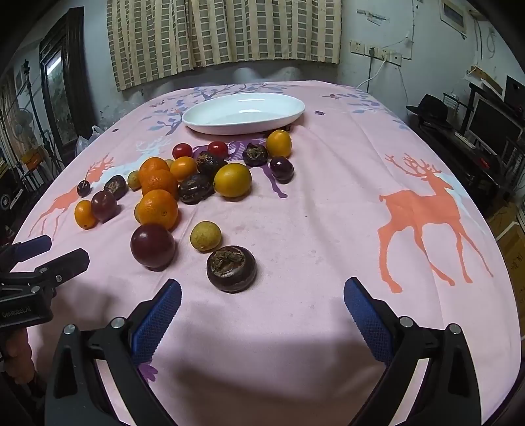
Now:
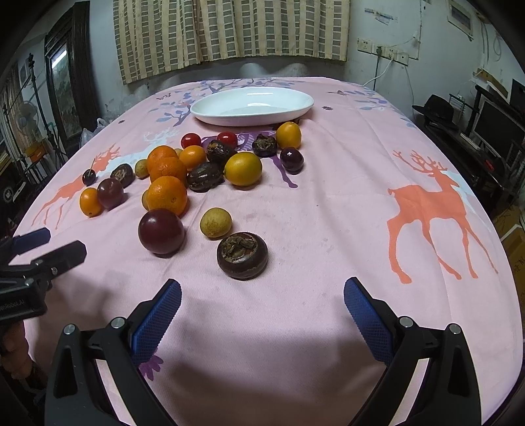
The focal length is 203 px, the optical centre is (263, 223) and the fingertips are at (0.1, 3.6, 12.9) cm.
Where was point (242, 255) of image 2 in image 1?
[231, 269]
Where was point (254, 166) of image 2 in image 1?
[242, 177]
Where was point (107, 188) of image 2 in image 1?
[100, 201]
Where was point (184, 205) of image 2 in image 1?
[175, 218]
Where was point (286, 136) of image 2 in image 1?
[276, 145]
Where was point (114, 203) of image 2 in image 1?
[107, 216]
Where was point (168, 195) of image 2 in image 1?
[158, 209]
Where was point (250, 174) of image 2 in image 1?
[239, 186]
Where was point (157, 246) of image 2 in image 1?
[149, 260]
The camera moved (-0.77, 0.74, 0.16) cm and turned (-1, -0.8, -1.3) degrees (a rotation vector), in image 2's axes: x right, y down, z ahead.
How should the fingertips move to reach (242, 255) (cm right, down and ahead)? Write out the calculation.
Same point in image 1: (231, 269)
Lens distortion: small
Corrected for the turn = (231, 269) rotated by (1, 0.8, 1.3) degrees = (233, 264)
Shift in x = 233 - 242 = -9 px, too small to triangulate
Depth ≈ 14.1 cm
Right of the camera = (x - centre x) · depth / focal length = (242 - 263) · 14.1 / 203 = -1.5 cm
Down from the camera = (y - centre y) · depth / focal length = (255 - 223) · 14.1 / 203 = 2.2 cm
Offset = (right, down, depth) - fingertips = (-1.5, 2.2, 14.1) - (0.1, 3.6, 12.9) = (-1.6, -1.4, 1.2) cm
Would closing now pinch that exact spot? maybe
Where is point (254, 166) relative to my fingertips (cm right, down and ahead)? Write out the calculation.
Same point in image 1: (242, 177)
Lens distortion: small
Corrected for the turn = (242, 177) rotated by (1, 0.8, 1.3) degrees = (246, 173)
Shift in x = 246 - 254 = -8 px, too small to triangulate
Depth ≈ 20.3 cm
Right of the camera ≈ -1.0 cm
Down from the camera ≈ -5.9 cm
Offset = (right, down, depth) - fingertips = (-1.0, -5.9, 20.3) - (0.1, 3.6, 12.9) = (-1.1, -9.5, 7.4) cm
Would closing now pinch that exact spot? no
